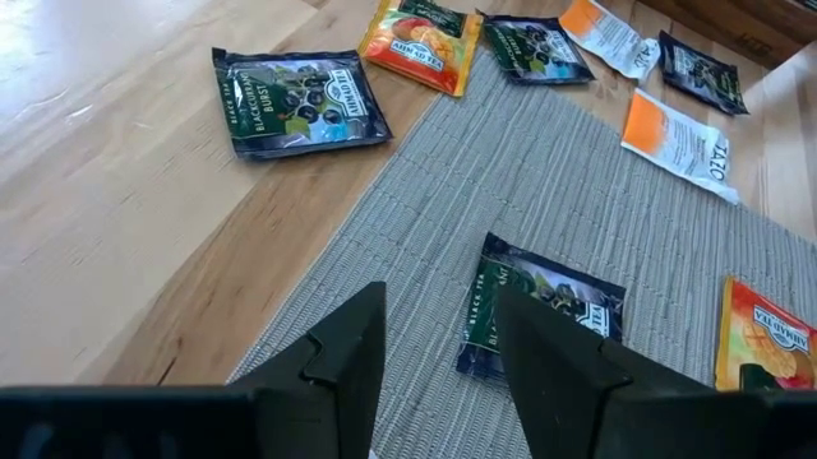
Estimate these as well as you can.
Question: Compute the distance between the fingertips and the dark sachet at (301, 109). Use mm.
Answer: 134 millimetres.

